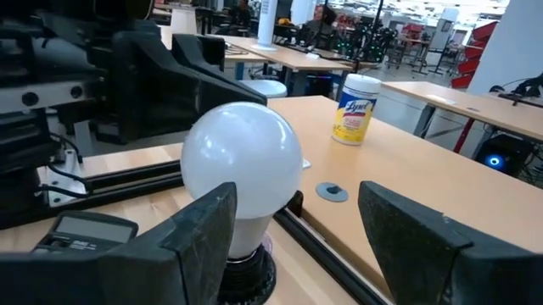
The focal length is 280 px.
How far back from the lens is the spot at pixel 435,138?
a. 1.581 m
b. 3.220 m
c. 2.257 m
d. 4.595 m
b. 3.220 m
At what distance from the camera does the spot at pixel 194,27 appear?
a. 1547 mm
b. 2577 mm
b. 2577 mm
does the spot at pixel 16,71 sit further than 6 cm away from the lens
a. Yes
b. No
a. Yes
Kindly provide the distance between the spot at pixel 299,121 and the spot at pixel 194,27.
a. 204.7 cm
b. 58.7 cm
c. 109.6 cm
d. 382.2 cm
a. 204.7 cm
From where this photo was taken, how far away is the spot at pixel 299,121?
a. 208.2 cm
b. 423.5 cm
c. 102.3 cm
c. 102.3 cm
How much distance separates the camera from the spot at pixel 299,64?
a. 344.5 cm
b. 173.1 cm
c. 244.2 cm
c. 244.2 cm
